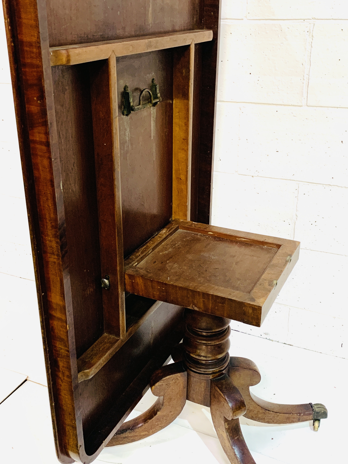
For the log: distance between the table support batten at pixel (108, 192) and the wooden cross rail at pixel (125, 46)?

1 ft.

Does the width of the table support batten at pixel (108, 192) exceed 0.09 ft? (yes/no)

Yes.

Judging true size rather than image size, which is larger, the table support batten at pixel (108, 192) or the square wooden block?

The table support batten.

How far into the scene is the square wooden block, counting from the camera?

5 ft.

